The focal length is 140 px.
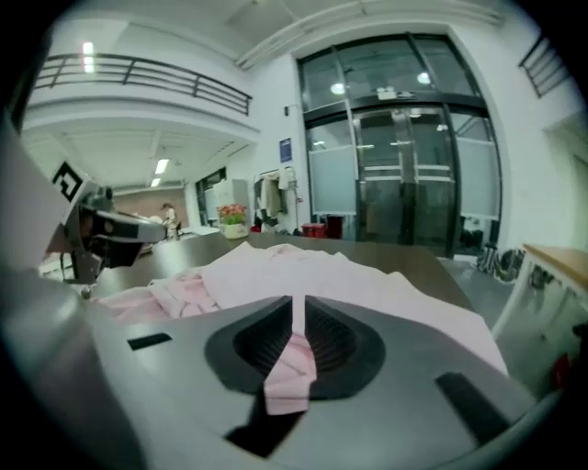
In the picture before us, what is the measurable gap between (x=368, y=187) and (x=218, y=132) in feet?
9.335

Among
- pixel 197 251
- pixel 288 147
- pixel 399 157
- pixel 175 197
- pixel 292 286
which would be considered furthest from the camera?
pixel 175 197

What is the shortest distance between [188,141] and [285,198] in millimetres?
2771

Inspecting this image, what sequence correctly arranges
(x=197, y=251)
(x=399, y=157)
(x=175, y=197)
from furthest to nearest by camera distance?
1. (x=175, y=197)
2. (x=399, y=157)
3. (x=197, y=251)

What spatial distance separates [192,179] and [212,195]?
5.482 feet

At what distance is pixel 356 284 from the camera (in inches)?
9.97

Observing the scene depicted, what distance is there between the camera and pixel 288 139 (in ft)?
7.732

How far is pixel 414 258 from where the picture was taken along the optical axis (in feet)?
1.115

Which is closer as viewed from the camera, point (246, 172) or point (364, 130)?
point (364, 130)

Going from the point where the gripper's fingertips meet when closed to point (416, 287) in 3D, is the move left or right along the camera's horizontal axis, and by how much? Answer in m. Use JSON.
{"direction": "right", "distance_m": 0.254}

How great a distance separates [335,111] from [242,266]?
288.5 centimetres

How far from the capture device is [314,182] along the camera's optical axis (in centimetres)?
265.3

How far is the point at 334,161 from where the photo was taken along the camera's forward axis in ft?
7.685

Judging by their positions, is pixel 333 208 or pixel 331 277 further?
pixel 333 208

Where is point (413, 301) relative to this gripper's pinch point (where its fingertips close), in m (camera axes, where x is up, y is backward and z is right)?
(-0.070, -0.071, 0.206)

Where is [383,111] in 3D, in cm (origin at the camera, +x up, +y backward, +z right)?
(194.0, -163.0, 142.9)

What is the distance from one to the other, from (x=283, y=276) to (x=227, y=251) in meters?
0.305

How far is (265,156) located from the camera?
8.950 ft

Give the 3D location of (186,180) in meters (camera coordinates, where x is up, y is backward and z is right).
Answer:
(2.250, -5.158, -5.050)

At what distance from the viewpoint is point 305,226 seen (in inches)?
89.88

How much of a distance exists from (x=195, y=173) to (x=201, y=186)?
2.288 ft

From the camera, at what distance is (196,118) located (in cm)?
158.3

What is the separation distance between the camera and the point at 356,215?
7.366 ft

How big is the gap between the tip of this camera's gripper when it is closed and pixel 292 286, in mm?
186

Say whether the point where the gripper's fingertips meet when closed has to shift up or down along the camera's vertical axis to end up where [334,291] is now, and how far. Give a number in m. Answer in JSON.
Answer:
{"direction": "down", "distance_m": 0.065}

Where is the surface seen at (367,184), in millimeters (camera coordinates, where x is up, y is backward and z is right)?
(740, -2094, 1186)
